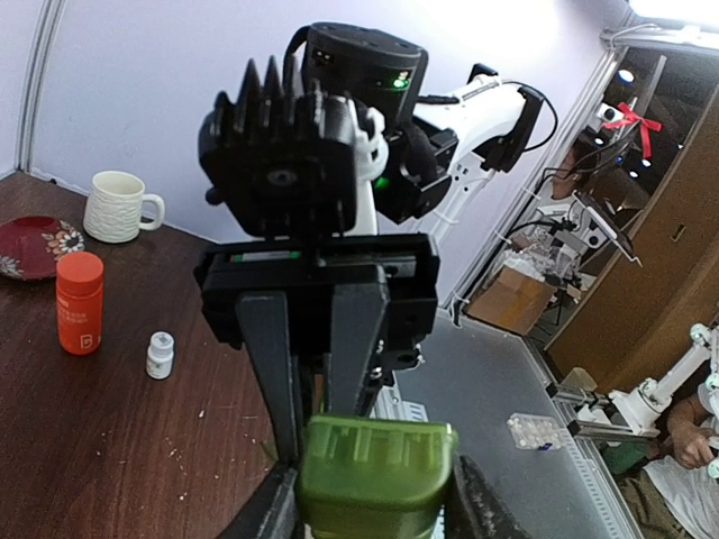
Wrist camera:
Sliding the orange bottle @ [81, 270] straight sideways out of the frame, which way is the longer trip, right or left?
right
Is it true that the orange bottle @ [81, 270] is anywhere but the right half of the image?
yes
